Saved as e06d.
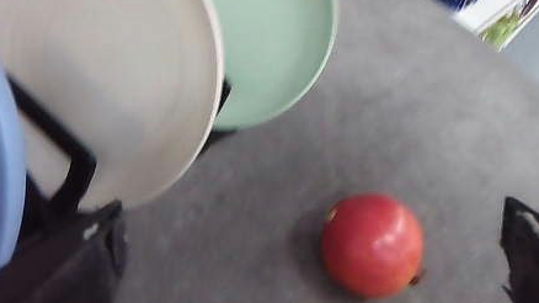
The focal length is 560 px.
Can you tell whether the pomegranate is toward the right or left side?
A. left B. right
B.

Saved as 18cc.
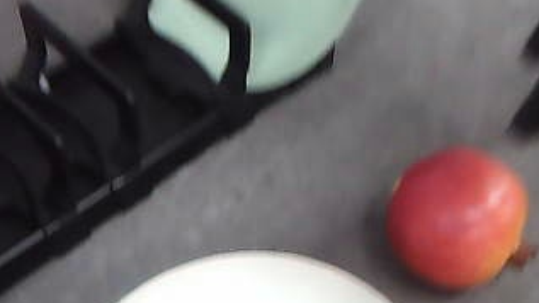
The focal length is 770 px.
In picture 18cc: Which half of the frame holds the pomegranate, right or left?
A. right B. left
A.

